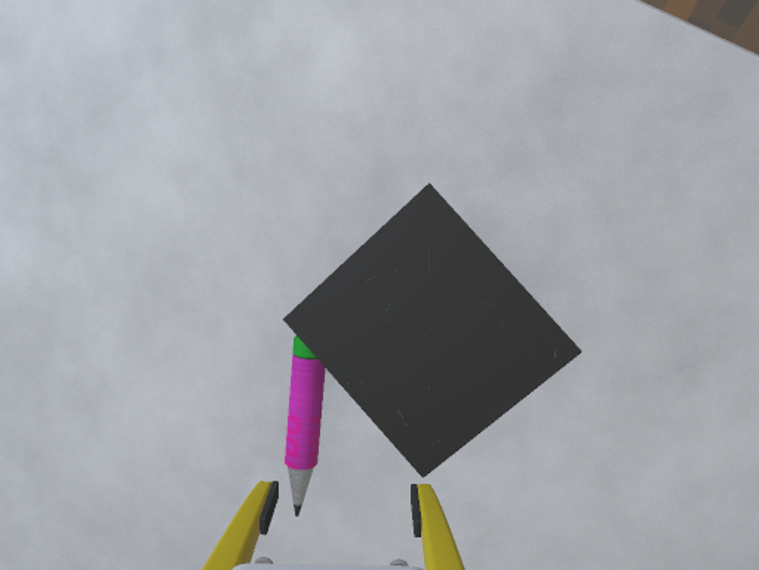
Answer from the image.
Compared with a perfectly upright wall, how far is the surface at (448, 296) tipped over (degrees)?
90

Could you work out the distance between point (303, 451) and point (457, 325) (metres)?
0.103

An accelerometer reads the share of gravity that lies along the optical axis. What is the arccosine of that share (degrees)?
10

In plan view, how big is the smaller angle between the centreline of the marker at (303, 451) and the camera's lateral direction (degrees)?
85

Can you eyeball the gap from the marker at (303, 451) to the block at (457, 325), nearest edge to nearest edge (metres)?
0.008

